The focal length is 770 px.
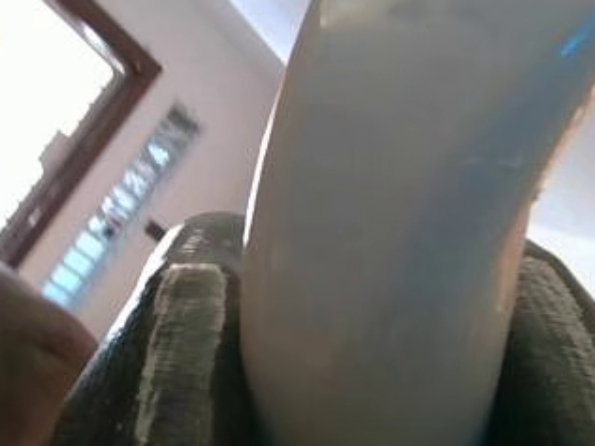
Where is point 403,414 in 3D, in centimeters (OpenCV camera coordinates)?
(0.8, 1.5, 6.0)

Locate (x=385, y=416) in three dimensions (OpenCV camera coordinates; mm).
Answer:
(7, 15, 60)

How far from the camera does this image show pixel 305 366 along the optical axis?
6.0cm

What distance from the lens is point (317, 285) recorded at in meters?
0.059

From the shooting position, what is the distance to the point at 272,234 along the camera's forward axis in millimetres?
60

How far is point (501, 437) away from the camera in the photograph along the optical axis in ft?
0.201

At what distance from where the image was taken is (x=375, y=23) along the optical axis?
0.206 feet

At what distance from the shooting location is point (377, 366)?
0.059 meters

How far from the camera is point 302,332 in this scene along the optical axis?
0.195 feet

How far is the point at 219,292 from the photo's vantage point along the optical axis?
0.066 meters

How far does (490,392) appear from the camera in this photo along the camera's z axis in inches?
2.43
